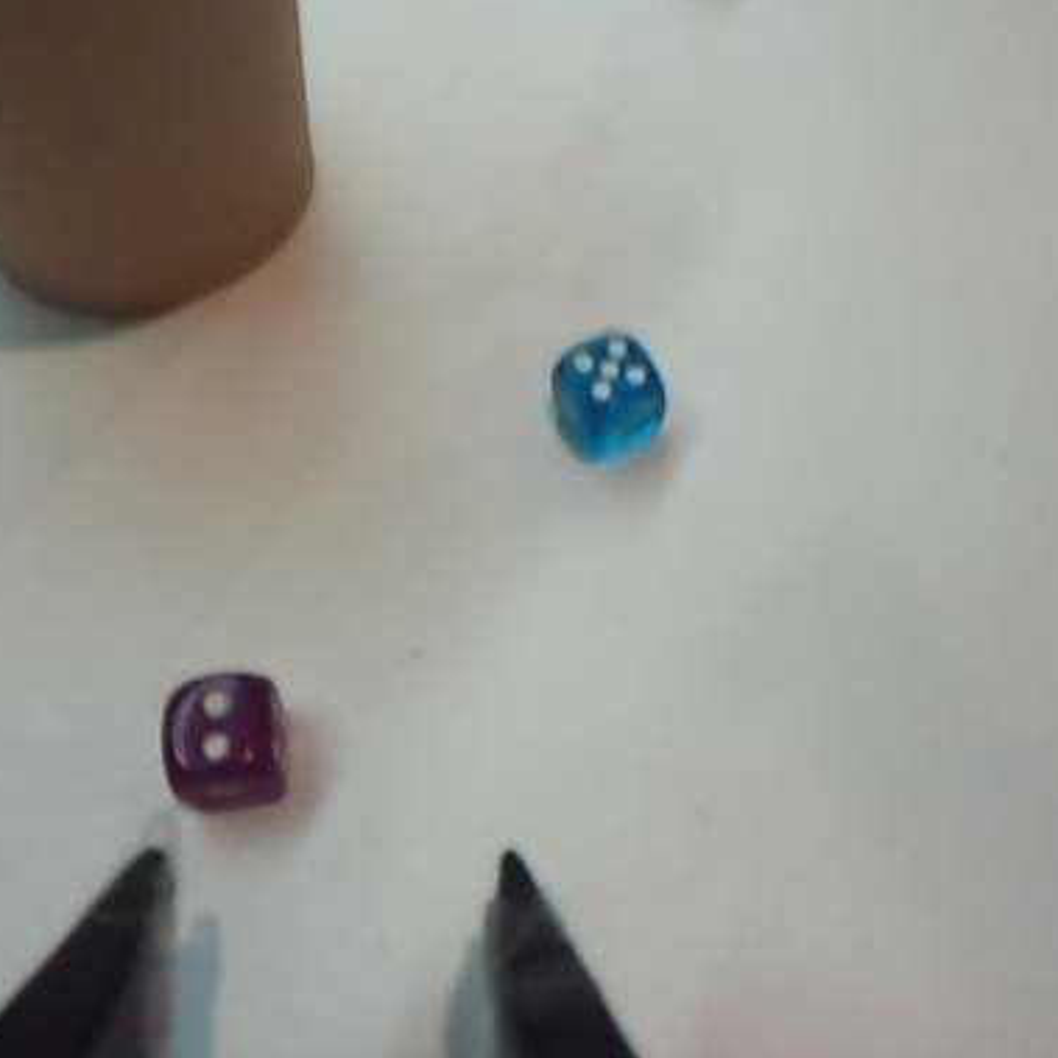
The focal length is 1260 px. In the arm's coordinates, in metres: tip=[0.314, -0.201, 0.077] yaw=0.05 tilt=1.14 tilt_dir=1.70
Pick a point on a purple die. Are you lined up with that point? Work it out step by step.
Purple die: at (224, 718)
Spot straight below the gripper: (433, 1018)
Offset right in the picture ≈ -0.022 m
Offset up in the picture ≈ 0.027 m
Picture right, in the arm's axes = (cos(yaw), sin(yaw)) = (cos(0.05), sin(0.05)) = (0.999, 0.050)
Picture up, in the arm's axes = (-sin(yaw), cos(yaw)) = (-0.050, 0.999)
Move = offset right * picture right + offset up * picture up = -0.022 * (0.999, 0.050) + 0.027 * (-0.050, 0.999) = (-0.023, 0.026) m
Goal = tip + move = (0.314, -0.201) + (-0.023, 0.026) = (0.291, -0.175) m
Distance to move = sqrt((-0.023)^2 + 0.026^2) = 0.035 m
Lined up (within 0.02 m)? 0.035 >= 0.02, so no
